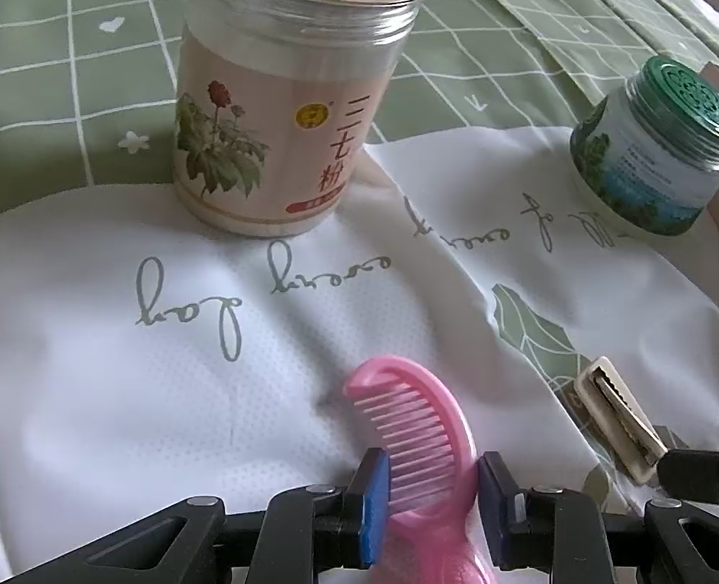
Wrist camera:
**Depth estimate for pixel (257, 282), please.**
Close to 19.2 centimeters.

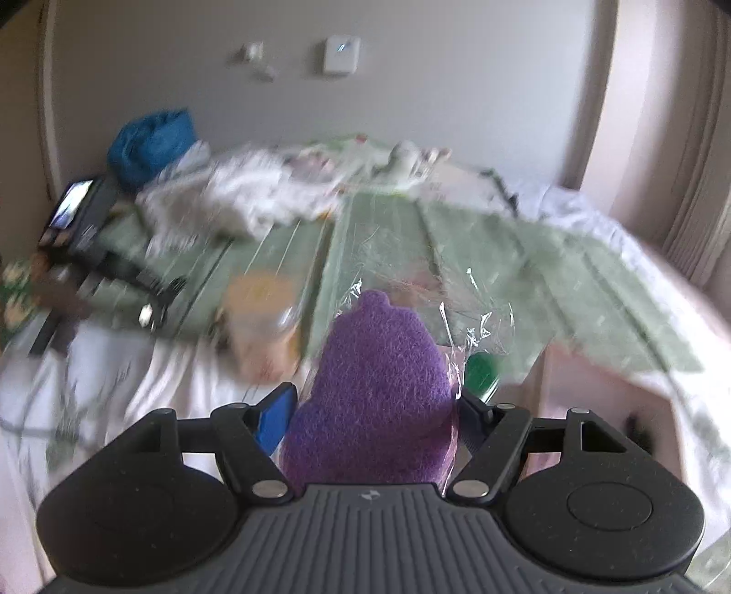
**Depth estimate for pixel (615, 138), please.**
Close to 111.5 centimeters.

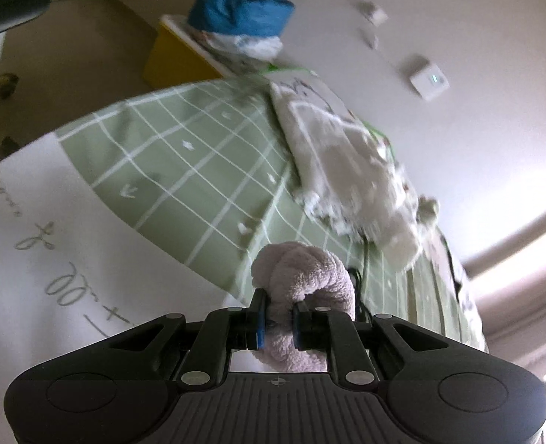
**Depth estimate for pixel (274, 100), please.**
Close to 46.6 centimeters.

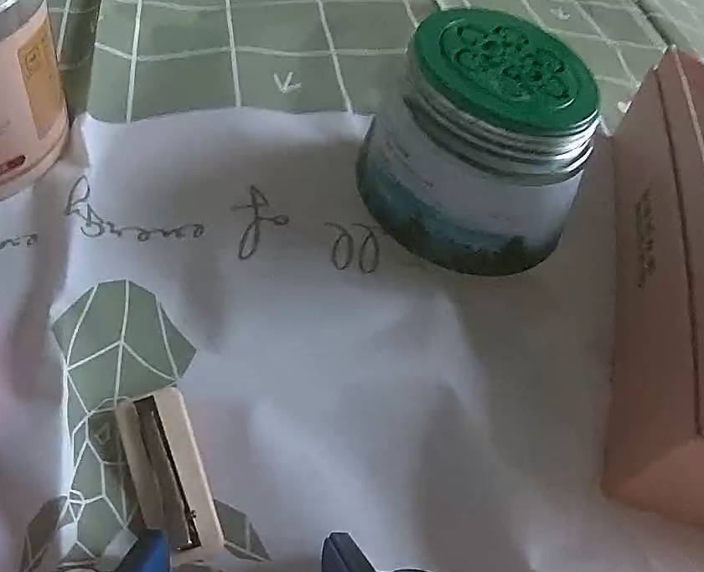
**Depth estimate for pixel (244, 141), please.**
Close to 26.0 centimeters.

